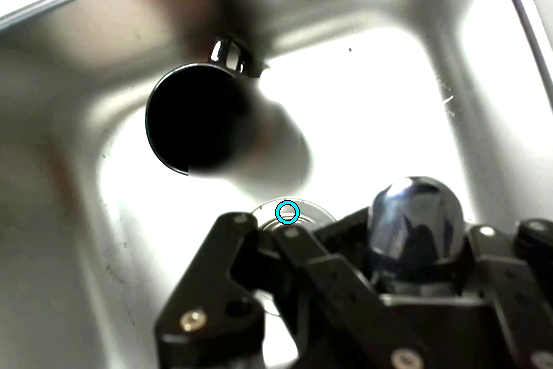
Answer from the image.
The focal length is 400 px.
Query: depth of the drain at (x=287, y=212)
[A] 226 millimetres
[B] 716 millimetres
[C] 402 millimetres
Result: C
